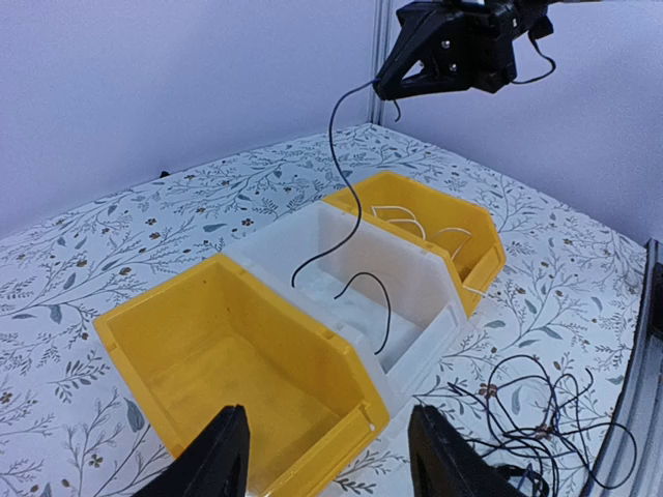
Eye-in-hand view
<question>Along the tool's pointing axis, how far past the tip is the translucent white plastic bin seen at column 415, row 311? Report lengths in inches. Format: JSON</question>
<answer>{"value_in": 7.7}</answer>
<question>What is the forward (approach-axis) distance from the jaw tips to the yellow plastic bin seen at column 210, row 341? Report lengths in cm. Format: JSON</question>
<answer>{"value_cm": 16.5}</answer>
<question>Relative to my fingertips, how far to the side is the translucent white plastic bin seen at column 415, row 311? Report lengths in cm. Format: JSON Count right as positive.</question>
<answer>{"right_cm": 7.9}</answer>
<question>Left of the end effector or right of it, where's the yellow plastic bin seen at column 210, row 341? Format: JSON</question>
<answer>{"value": "left"}</answer>
